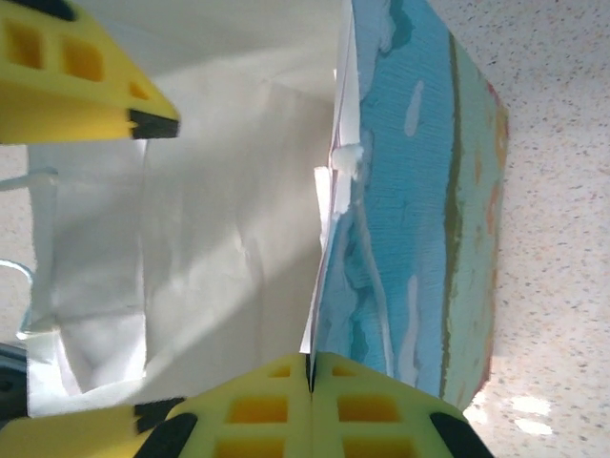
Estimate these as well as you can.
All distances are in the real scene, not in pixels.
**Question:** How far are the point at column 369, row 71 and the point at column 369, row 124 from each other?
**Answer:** Around 1.4 cm, point to point.

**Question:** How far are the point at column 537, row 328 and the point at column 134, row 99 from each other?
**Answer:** Around 33.1 cm, point to point.

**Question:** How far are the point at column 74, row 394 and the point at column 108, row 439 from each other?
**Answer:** Around 8.6 cm, point to point.

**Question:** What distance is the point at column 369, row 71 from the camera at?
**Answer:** Around 10.1 cm.

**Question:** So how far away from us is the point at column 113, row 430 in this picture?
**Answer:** 10.1 cm, roughly.

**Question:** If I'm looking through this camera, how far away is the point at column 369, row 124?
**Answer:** It's roughly 10.4 cm from the lens.

